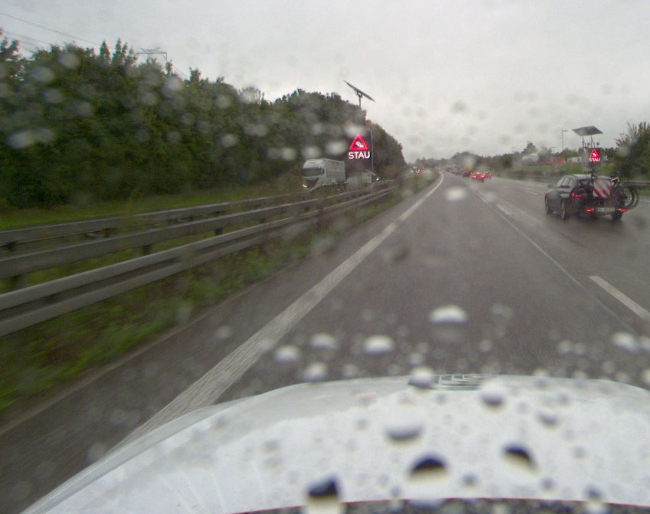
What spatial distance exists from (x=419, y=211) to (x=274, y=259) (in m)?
13.8

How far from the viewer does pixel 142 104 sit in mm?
49928

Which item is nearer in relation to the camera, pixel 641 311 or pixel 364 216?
pixel 641 311

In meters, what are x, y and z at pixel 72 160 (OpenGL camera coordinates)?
(-16.70, 6.83, -41.29)

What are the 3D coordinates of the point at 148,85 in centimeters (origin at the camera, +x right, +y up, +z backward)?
(-1626, 1630, -5458)

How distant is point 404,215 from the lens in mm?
20229

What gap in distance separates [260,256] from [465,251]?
12.9ft

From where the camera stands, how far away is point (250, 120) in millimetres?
77847

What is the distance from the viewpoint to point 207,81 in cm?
7943

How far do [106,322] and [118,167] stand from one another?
44.6 metres

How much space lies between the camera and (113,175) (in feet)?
153

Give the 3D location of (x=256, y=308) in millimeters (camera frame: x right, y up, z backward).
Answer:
(-718, -568, -6877)

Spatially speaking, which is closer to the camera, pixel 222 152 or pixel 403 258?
pixel 403 258

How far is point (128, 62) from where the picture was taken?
49.2m

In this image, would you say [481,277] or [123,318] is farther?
[481,277]

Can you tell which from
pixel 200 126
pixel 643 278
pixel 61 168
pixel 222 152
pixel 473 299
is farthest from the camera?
pixel 222 152

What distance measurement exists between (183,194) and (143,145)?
8947mm

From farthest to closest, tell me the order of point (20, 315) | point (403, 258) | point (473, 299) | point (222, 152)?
point (222, 152) → point (403, 258) → point (473, 299) → point (20, 315)

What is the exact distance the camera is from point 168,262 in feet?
22.7

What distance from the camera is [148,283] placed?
6.51 m

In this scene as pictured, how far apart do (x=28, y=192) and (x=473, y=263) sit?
37192 millimetres

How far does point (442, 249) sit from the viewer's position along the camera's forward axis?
1096 cm

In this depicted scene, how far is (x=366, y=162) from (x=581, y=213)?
16052 millimetres
